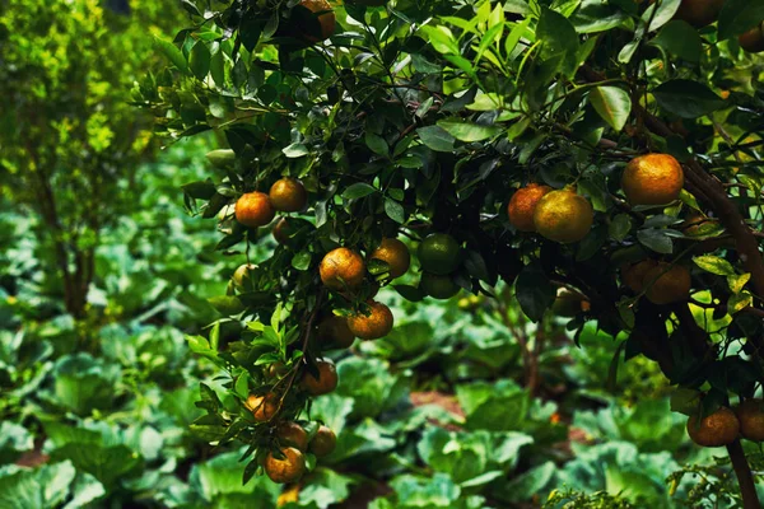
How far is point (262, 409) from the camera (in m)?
2.571
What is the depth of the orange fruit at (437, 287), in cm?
261.6
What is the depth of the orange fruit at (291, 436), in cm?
259.3
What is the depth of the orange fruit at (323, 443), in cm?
271.9
